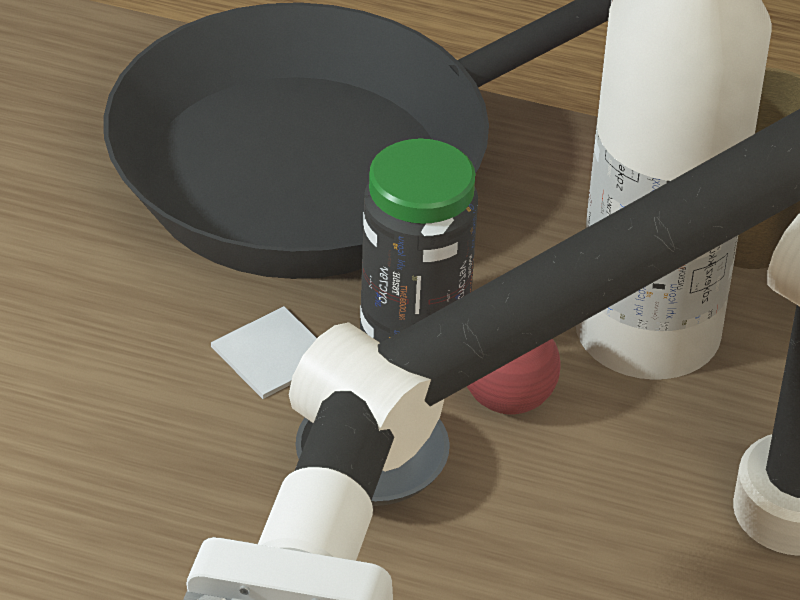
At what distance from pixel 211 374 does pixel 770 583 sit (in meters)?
0.348

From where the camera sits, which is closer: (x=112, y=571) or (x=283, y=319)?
(x=112, y=571)

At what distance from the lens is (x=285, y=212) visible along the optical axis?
167.3 cm

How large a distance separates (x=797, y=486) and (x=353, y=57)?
1.525 ft

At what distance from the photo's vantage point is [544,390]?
60.30 inches

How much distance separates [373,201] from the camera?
1.514 m

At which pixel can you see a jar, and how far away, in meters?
[416,234], 1.500 meters

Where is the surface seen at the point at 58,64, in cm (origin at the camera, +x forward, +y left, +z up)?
(177.7, 22.6, 15.6)

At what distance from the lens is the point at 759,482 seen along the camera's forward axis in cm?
147.9

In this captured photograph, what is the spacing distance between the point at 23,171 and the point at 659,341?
42.5 cm

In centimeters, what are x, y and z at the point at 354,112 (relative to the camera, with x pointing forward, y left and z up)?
(174.5, 3.0, 12.2)

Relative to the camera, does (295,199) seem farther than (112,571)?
Yes

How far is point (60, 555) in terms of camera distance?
1470 mm

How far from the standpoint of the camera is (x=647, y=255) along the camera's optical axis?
1.311 metres

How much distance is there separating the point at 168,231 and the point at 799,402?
1.417ft

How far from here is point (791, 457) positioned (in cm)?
145.4

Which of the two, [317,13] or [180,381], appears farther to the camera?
[317,13]

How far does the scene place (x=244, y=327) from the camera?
1.598 meters
